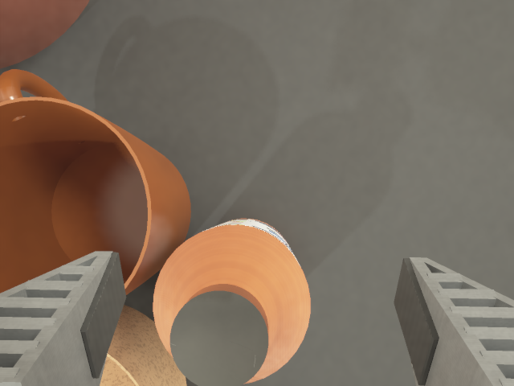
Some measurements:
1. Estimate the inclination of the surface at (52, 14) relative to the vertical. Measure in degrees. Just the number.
14
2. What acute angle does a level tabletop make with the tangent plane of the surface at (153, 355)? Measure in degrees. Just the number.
89
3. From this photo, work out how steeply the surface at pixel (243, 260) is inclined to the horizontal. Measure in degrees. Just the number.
61
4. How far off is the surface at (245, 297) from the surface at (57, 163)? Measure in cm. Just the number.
20.3
